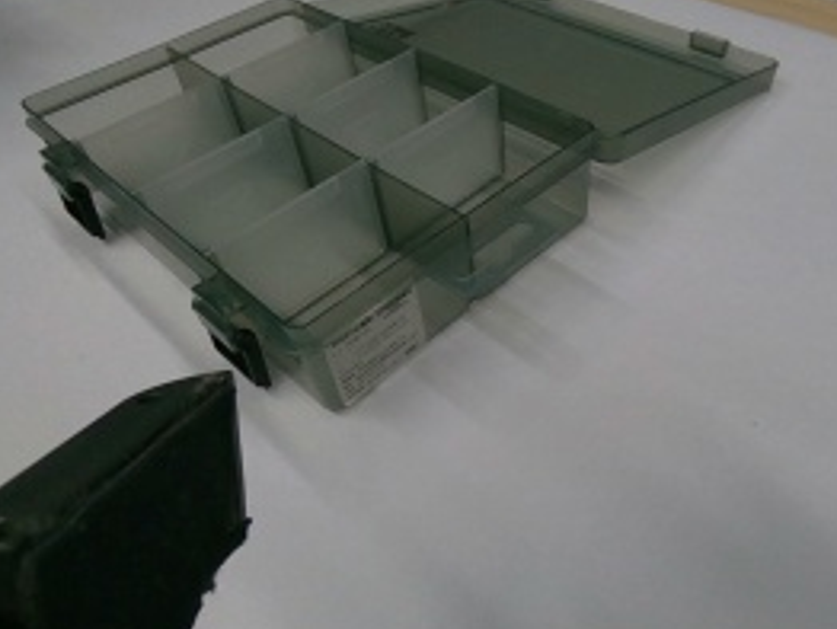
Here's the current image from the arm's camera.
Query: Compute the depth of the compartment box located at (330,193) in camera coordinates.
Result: 23.3 cm
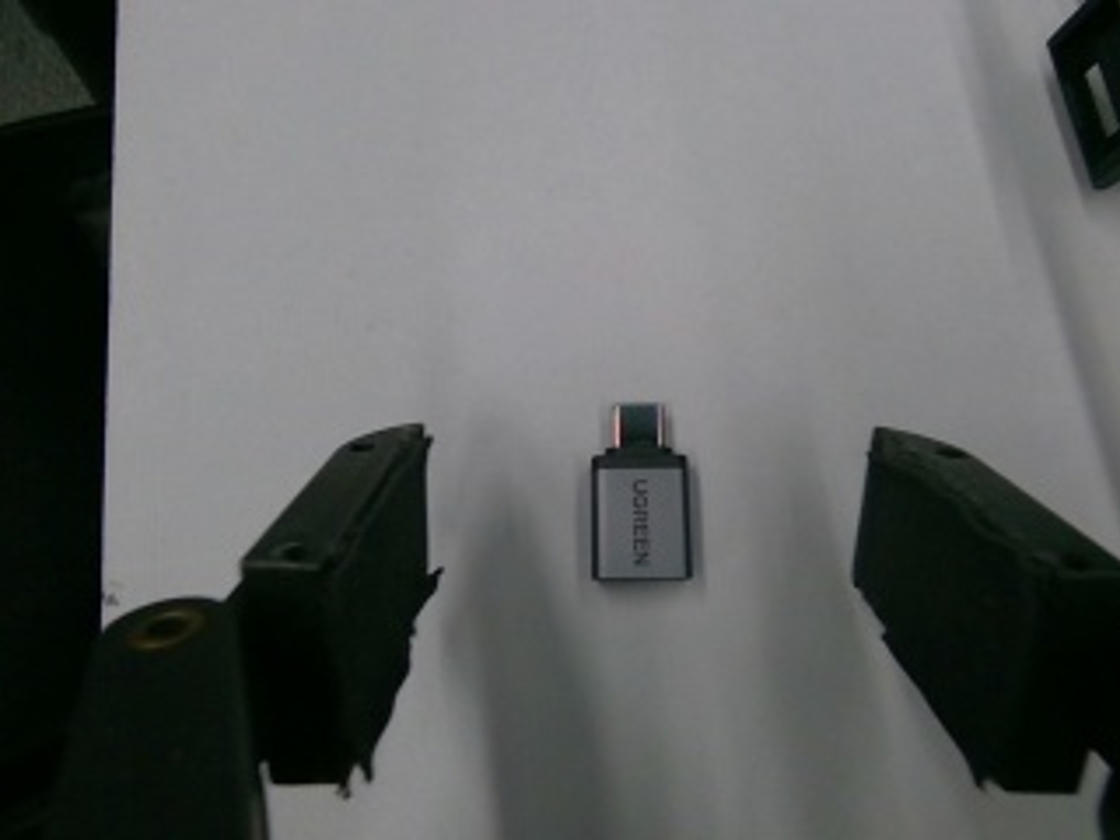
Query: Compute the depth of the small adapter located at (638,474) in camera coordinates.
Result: 11.1 cm
